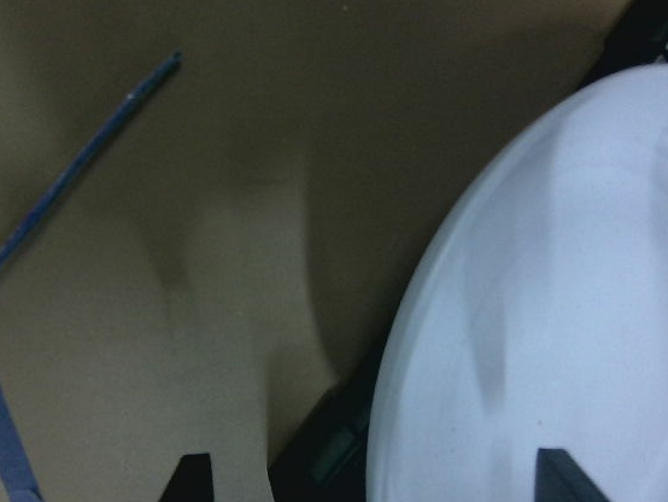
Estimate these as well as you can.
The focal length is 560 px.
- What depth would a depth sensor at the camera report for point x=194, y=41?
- 149 millimeters.
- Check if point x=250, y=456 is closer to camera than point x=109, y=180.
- No.
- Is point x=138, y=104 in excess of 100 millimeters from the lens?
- Yes.
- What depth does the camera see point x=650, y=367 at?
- 213 millimeters.
